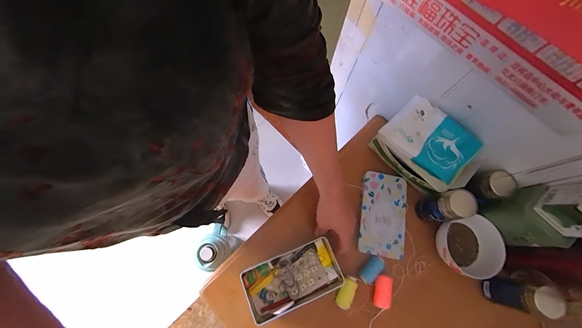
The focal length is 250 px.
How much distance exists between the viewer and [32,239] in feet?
0.516

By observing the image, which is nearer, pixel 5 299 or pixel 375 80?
pixel 5 299

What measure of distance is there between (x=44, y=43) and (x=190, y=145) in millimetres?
88

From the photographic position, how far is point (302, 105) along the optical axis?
304mm

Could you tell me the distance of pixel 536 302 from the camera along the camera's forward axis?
377 millimetres

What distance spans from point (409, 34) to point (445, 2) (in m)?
0.075

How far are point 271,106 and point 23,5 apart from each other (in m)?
0.232

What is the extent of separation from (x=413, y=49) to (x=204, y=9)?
1.257ft

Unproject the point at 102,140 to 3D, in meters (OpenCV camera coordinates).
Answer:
(-0.114, -0.014, 0.149)

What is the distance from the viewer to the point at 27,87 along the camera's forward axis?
117 millimetres

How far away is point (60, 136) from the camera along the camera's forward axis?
0.137 metres

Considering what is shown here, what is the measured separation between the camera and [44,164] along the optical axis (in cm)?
13.9

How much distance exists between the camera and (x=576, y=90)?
28.0cm

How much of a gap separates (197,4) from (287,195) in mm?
1062

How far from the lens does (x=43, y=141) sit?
134 millimetres

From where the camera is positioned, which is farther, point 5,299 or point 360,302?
point 360,302

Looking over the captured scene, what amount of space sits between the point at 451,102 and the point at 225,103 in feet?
1.331

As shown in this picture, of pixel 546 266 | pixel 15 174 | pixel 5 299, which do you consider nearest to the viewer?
pixel 15 174

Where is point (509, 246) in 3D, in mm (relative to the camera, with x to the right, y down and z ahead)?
(396, 149, 447)

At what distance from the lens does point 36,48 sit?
0.109 m

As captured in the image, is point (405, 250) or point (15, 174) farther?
point (405, 250)

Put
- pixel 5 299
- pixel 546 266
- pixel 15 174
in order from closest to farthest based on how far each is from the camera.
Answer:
pixel 15 174
pixel 5 299
pixel 546 266

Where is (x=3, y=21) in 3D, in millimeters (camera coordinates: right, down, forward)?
(-116, -57, 100)
